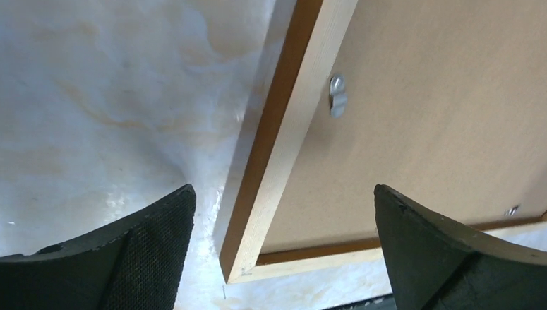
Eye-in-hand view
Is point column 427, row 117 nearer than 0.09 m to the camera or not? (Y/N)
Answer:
N.
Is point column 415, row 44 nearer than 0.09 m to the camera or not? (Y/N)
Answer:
N.
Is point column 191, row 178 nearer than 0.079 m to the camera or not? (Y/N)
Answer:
N.
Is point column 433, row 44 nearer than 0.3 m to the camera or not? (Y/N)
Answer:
Y.
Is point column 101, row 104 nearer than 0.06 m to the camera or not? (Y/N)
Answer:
N.
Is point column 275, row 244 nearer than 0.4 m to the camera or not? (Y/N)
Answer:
Y.
